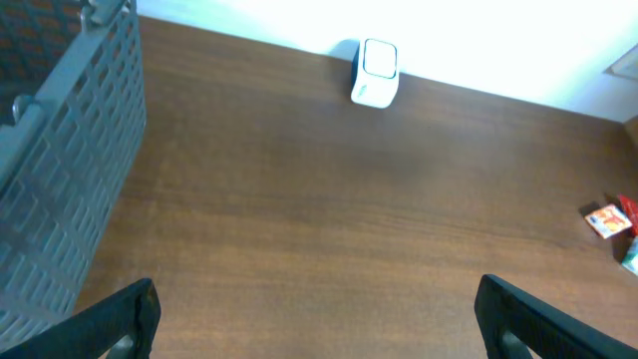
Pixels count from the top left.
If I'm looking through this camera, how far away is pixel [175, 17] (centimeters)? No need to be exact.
~67 cm

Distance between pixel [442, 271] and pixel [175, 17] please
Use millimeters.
~716 mm

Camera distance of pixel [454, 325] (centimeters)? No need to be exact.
~50 cm

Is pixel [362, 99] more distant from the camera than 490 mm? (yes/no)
yes

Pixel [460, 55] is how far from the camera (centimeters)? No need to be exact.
~75 cm

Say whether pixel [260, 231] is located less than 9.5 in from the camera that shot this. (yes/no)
no

